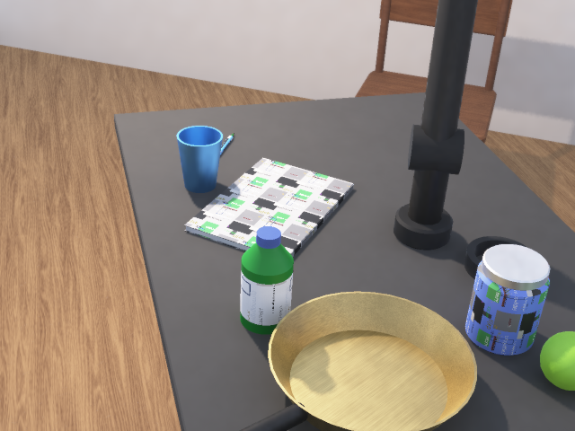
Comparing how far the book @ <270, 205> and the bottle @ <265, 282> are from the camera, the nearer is the bottle.
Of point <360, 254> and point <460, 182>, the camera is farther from point <460, 182>.
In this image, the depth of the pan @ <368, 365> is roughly 98.5 centimeters.
